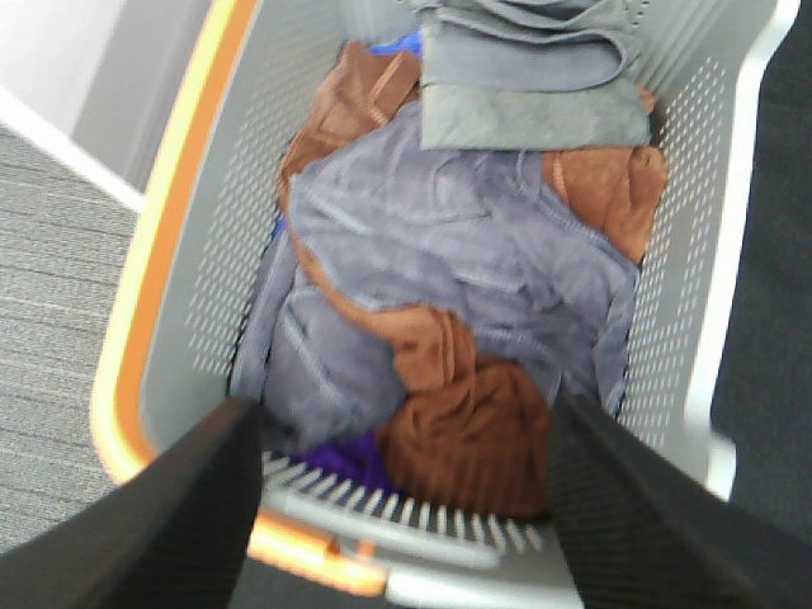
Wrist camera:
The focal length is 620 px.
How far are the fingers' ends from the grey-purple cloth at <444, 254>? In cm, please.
30.4
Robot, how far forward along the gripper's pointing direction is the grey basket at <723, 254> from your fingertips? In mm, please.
175
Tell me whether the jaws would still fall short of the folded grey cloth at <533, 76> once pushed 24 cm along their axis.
yes
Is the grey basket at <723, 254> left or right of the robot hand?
right
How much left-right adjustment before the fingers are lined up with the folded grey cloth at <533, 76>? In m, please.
right: 0.095
